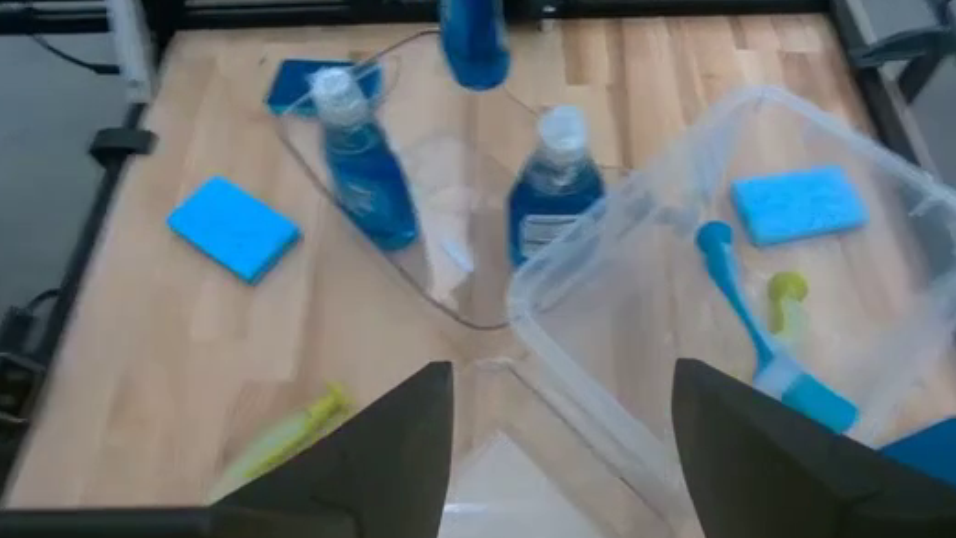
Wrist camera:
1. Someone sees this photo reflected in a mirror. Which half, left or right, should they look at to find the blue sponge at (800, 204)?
Left.
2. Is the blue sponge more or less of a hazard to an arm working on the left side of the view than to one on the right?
Less.
